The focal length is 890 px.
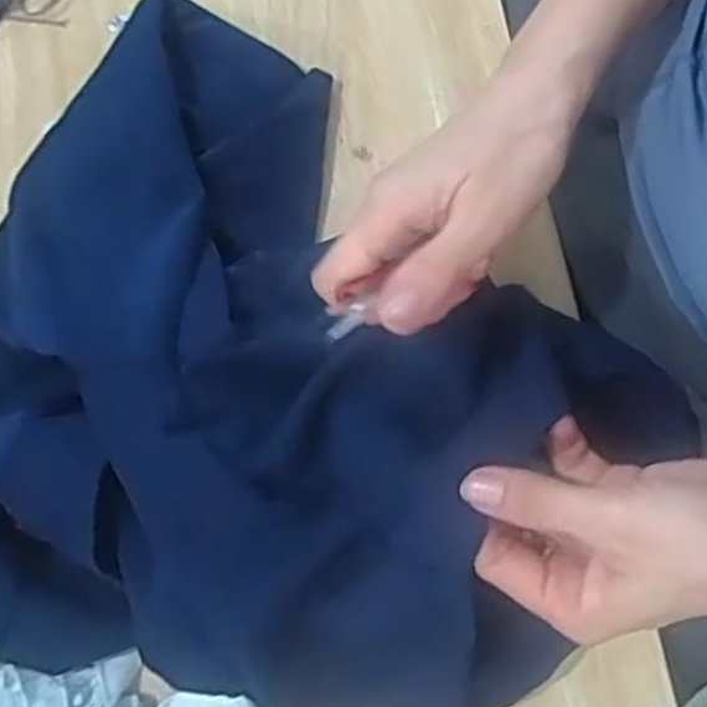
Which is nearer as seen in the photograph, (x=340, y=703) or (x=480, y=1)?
(x=340, y=703)

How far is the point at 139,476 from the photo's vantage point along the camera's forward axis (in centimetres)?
38.2

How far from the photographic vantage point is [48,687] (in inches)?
17.78

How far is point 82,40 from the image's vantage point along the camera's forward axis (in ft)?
1.65

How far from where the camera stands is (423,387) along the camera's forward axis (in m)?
0.37

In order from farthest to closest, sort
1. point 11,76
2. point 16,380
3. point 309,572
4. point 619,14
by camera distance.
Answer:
point 11,76, point 16,380, point 309,572, point 619,14

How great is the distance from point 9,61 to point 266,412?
27.1 centimetres

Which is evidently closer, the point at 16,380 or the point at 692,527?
the point at 692,527

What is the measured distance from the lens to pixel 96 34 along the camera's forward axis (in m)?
0.50

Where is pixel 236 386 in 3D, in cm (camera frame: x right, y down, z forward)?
(-5.0, 1.3, 39.4)

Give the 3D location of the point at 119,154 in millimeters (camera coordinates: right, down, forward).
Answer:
(-122, -105, 471)

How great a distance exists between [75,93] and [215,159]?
0.307ft

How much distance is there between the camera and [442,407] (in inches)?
14.28

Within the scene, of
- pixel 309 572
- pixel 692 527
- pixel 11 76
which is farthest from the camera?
pixel 11 76

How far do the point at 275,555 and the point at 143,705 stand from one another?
14.1 cm

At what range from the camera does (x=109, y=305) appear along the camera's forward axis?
418 mm

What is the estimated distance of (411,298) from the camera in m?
0.31

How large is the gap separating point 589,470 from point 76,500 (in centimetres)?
22.3

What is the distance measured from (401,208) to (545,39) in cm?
9.2

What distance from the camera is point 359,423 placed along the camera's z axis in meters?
0.37

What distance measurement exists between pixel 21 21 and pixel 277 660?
37.3 cm

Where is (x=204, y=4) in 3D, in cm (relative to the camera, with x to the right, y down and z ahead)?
(-8.4, -19.8, 49.4)

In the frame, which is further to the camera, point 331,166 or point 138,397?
point 331,166
